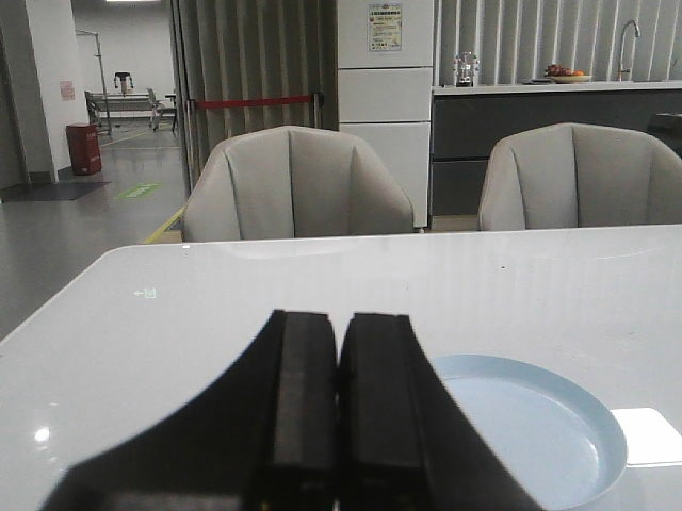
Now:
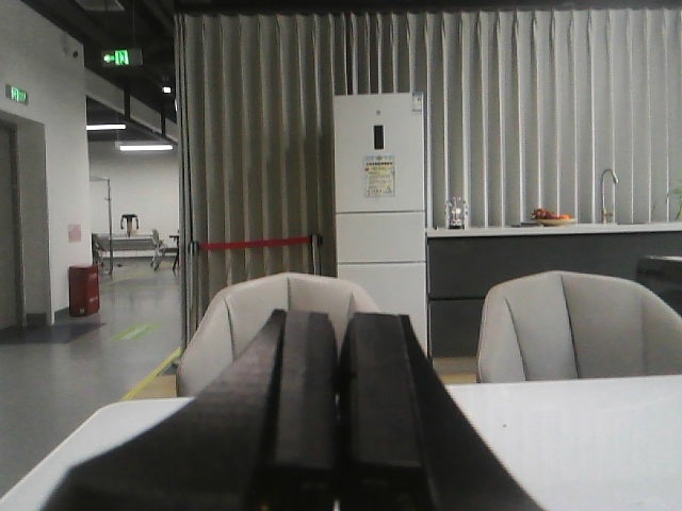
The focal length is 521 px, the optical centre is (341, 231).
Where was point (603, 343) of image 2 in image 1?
[607, 195]
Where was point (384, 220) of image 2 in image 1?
[389, 77]
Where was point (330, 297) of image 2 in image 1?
[332, 152]
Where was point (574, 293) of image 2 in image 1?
[584, 144]
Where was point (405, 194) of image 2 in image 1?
[412, 48]
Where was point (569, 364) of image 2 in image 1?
[571, 214]
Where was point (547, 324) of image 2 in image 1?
[552, 176]
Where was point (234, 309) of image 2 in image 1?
[235, 161]
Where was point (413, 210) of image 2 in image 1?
[420, 66]
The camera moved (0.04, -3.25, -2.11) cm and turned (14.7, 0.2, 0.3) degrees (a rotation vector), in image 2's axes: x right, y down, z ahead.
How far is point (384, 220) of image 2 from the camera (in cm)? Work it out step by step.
Same point in image 1: (389, 77)
Lens distortion: small
With the camera's turn undone = (389, 77) rotated by (-14.7, -0.2, -0.3) degrees = (385, 215)
Parallax in y = 215 − 220 = -5 px, too small to triangulate
Depth by eye ≈ 324.1 cm
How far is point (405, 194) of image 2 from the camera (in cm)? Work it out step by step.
Same point in image 1: (412, 48)
Lens distortion: small
With the camera's turn undone = (412, 48) rotated by (-14.7, -0.2, -0.3) degrees = (406, 188)
Parallax in y = 188 − 194 = -6 px, too small to triangulate
Depth by eye ≈ 322.6 cm
